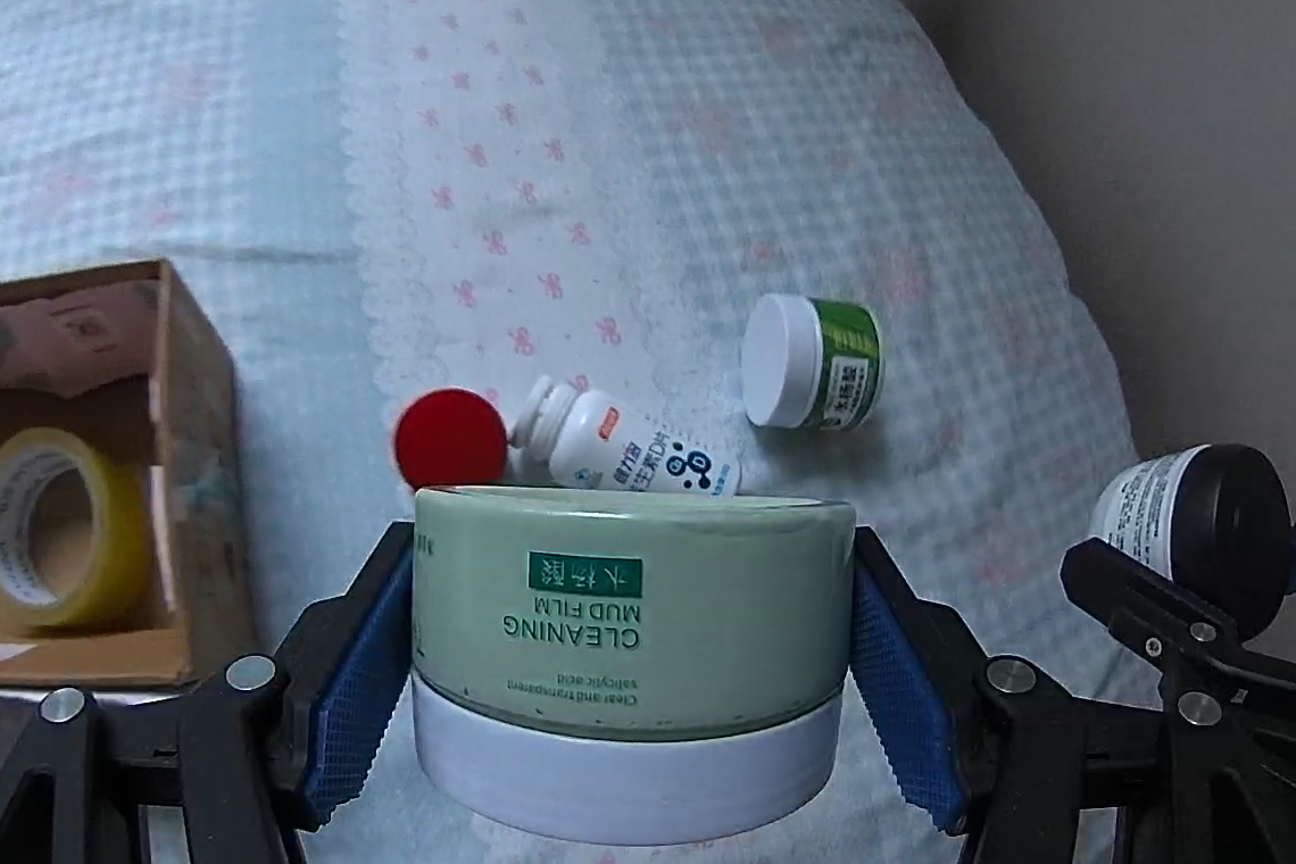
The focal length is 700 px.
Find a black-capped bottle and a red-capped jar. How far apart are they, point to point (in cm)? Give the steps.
Black-capped bottle: at (1191, 515), depth ≈ 13.2 cm
Red-capped jar: at (449, 438), depth ≈ 29.9 cm
Difference across the image ≈ 22.2 cm
Depth difference = 29.9 − 13.2 = 16.7 cm
Straight-line distance = √(difference across the image² + depth difference²) = √(22.2² + 16.7²) = 27.8 cm
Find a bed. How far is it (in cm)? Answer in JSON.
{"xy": [180, 140], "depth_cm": 35.3}
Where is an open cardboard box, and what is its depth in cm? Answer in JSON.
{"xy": [197, 390], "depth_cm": 25.6}
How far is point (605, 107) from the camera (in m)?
0.430
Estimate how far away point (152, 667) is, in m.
0.184
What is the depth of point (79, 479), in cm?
27.2
